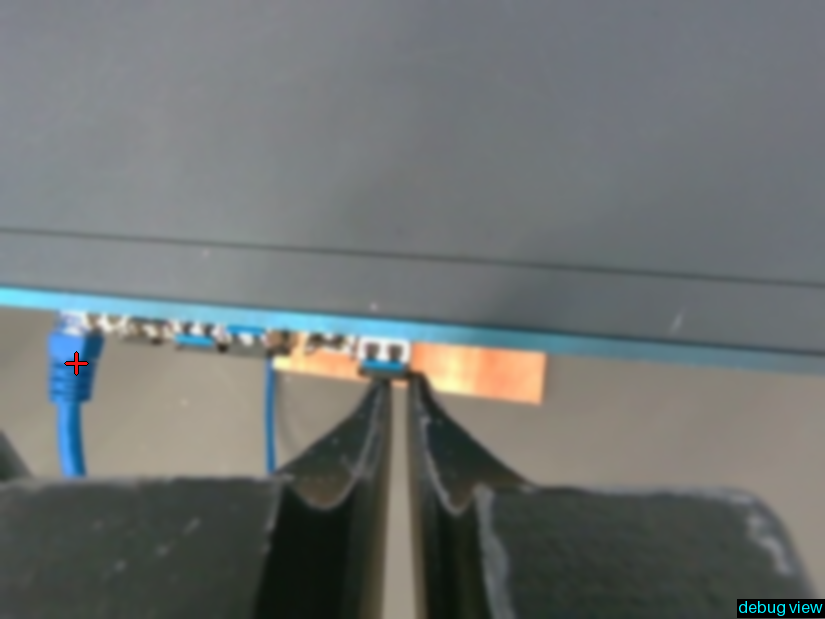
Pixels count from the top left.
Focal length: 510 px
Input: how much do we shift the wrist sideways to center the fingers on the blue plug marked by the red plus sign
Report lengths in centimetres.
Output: left 10.2 centimetres
